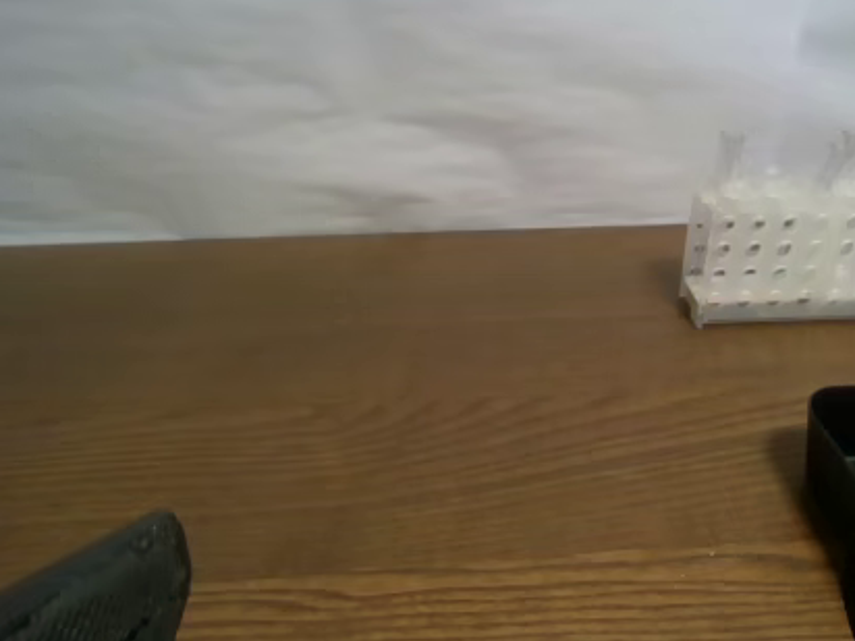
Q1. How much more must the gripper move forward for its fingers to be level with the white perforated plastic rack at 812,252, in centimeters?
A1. I'd say 35.5 centimeters.

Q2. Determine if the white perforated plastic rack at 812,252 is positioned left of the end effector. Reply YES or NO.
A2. NO

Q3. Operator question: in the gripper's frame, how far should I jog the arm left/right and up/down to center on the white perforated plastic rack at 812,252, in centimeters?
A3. Shift 19.2 centimeters to the right and 9.2 centimeters down.

